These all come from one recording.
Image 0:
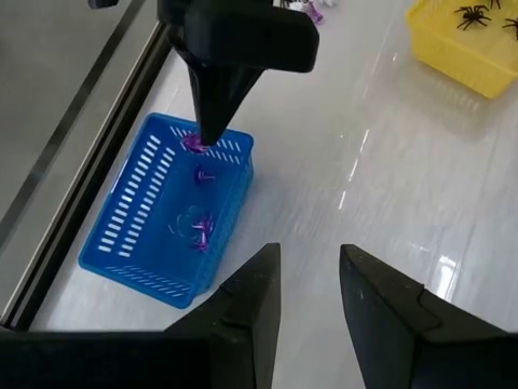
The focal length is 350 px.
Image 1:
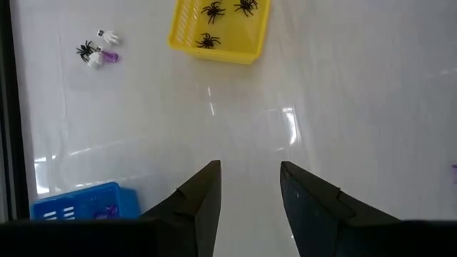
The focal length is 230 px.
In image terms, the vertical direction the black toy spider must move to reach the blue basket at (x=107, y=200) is down.
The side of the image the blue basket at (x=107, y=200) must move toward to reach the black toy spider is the right.
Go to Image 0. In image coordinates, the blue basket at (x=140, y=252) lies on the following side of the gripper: left.
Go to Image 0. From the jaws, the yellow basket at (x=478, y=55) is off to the right as seen in the photo.
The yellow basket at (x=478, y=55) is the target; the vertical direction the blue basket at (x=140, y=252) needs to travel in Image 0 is up.
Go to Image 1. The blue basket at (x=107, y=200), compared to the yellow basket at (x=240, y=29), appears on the left side in the image.
